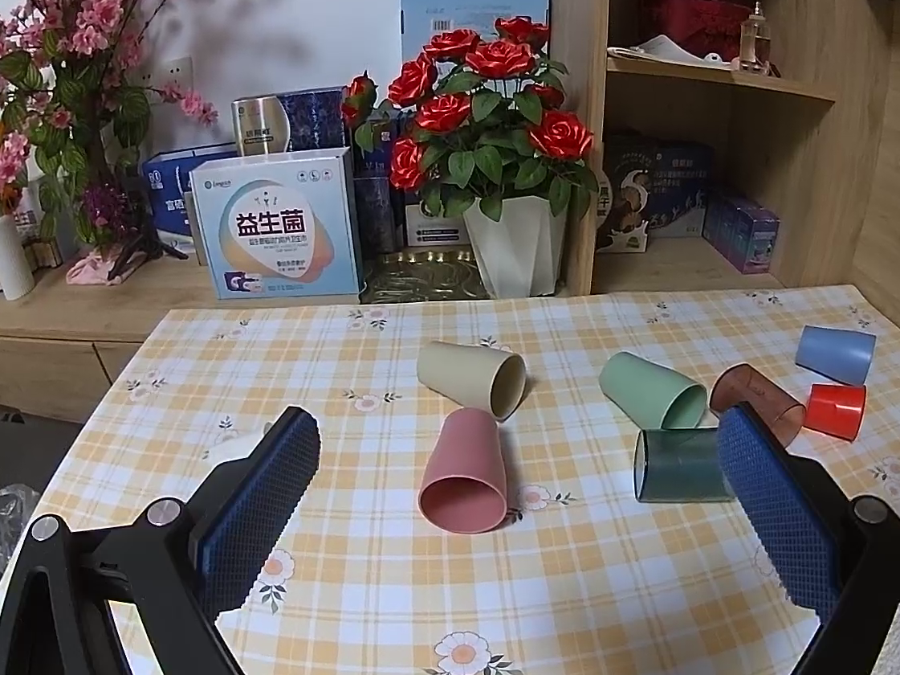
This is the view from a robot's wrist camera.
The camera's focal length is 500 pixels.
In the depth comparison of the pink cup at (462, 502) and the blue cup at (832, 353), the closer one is the pink cup.
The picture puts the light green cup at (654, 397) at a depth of 17.8 in.
